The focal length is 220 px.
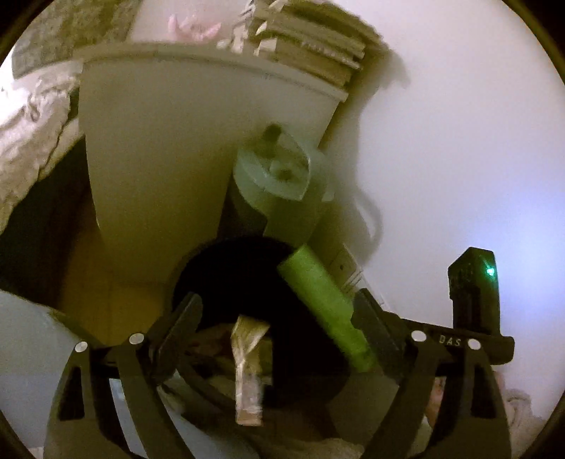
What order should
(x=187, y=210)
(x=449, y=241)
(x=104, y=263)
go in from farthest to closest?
(x=104, y=263) → (x=187, y=210) → (x=449, y=241)

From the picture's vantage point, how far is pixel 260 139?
429 mm

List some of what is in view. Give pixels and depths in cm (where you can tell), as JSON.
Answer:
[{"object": "grey-blue round table", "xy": [28, 339]}, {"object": "white cabinet", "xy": [159, 159], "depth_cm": 39.2}, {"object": "gold snack wrapper", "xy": [248, 371]}, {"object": "bed", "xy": [28, 124]}, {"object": "dark round trash bin", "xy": [178, 288], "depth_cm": 24.3}]

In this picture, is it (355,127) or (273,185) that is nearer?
(273,185)

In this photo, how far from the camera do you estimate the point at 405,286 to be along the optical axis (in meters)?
0.37

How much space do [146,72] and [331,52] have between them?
373 millimetres

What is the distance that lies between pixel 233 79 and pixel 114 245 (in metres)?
0.54

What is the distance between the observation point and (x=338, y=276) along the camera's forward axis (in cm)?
52.5

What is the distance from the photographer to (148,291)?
68.0 centimetres

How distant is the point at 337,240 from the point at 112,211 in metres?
0.58

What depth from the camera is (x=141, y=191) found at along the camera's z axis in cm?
42.7

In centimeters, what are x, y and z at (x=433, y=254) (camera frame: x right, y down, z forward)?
(28.1, 3.3, 31.9)

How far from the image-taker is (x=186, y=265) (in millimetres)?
263

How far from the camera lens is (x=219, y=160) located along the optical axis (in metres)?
0.45

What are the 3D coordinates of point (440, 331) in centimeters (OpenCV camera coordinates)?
(12.1, 7.1, 11.7)

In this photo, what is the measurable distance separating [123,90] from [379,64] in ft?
1.83

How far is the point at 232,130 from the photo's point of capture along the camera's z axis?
0.41 metres

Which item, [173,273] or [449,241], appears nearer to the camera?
[173,273]
